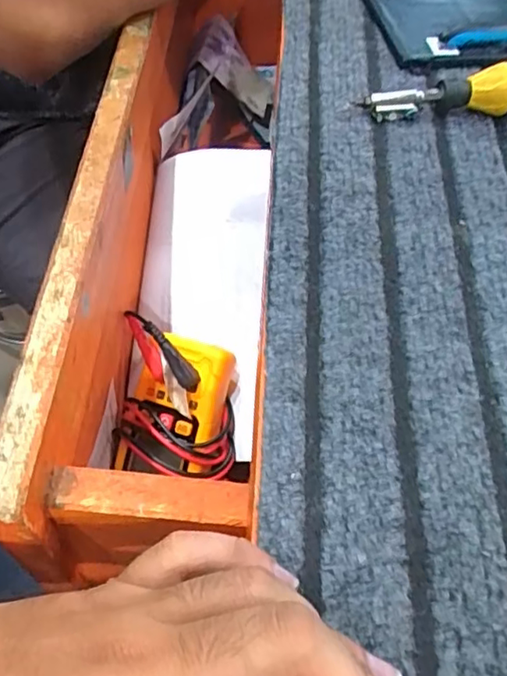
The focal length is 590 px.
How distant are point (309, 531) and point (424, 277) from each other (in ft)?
0.43

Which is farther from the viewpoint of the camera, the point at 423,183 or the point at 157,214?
the point at 157,214

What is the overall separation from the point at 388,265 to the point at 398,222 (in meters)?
0.03

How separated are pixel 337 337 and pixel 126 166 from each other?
0.17 metres

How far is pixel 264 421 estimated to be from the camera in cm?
22.5

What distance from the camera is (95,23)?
1.145 ft

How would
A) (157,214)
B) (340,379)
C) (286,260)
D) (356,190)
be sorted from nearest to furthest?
1. (340,379)
2. (286,260)
3. (356,190)
4. (157,214)

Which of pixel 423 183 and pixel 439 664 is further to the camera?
pixel 423 183

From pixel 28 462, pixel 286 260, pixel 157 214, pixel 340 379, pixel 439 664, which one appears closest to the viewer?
pixel 439 664

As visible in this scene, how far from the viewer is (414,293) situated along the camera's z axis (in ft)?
0.87

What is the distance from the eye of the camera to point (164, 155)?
42.2 cm

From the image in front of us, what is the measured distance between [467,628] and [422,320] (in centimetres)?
12.3

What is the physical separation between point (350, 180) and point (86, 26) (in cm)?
18.6

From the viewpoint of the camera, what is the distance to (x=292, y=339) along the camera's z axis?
0.807ft

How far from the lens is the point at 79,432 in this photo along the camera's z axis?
0.886ft

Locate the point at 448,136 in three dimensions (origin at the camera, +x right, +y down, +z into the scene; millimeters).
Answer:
(108, -111, 333)

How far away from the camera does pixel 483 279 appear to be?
10.86 inches

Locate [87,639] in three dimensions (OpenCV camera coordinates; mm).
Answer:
(-47, 86, 163)

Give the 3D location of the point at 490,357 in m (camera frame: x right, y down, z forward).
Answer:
(0.100, 0.008, 0.252)

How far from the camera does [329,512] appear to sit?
8.14 inches

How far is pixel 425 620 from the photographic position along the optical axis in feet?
0.62

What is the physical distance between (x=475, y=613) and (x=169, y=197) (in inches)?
12.67

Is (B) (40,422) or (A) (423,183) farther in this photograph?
(A) (423,183)
